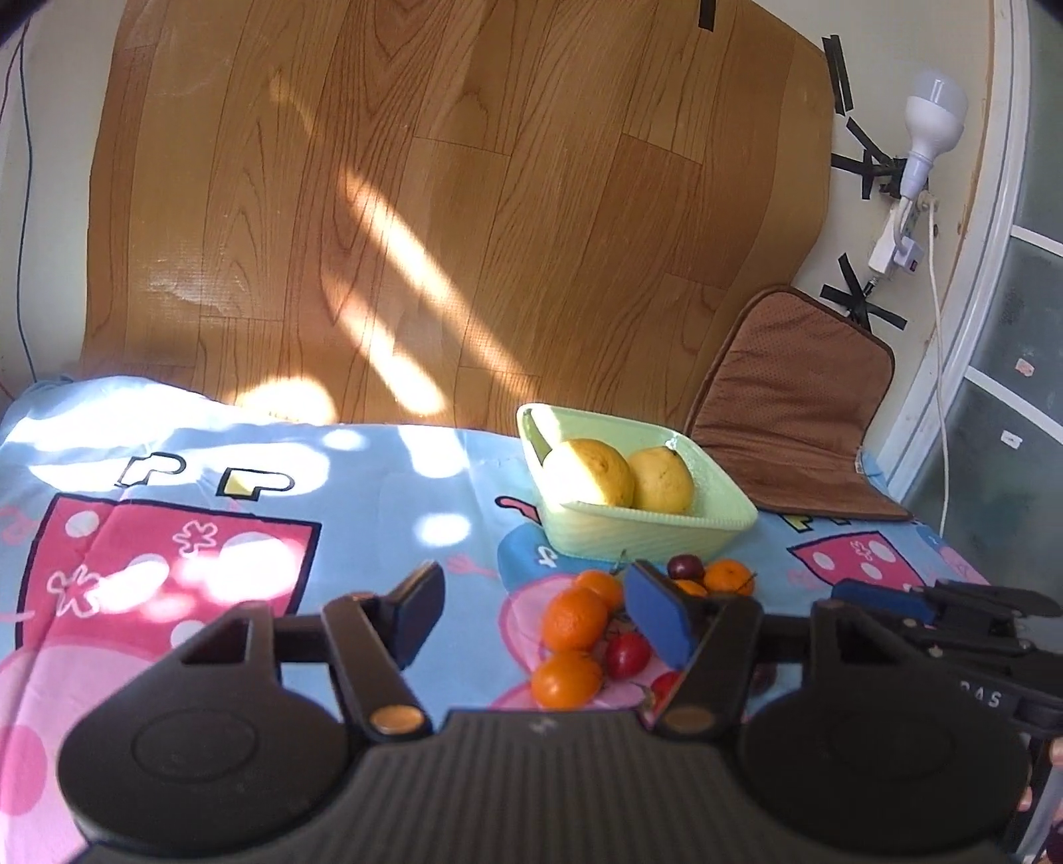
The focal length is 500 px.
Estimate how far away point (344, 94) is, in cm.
31.3
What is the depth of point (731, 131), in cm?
40.1
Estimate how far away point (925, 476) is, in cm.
69.4
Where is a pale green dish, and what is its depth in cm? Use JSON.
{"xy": [577, 529], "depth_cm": 32.2}
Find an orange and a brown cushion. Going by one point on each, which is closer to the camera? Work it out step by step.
Orange: at (577, 616), depth ≈ 24.6 cm
Brown cushion: at (791, 394), depth ≈ 59.8 cm
Compare the depths: 24.6 < 59.8
Answer: orange
